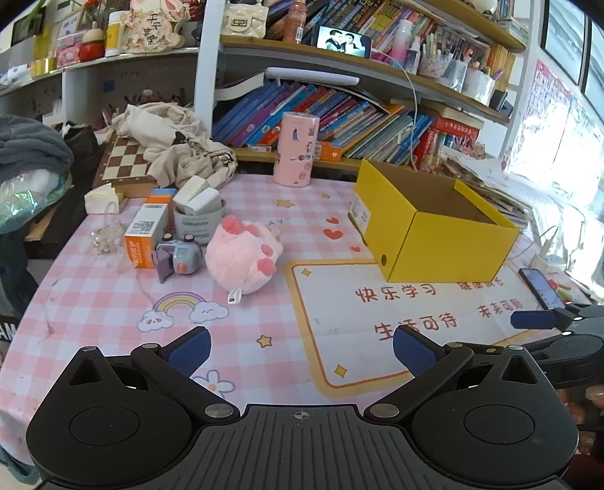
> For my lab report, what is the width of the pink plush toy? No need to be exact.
I'd say 0.08 m.
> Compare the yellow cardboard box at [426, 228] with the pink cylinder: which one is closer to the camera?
Going with the yellow cardboard box.
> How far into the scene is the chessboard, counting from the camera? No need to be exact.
0.46 m.
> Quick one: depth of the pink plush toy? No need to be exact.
About 0.30 m.
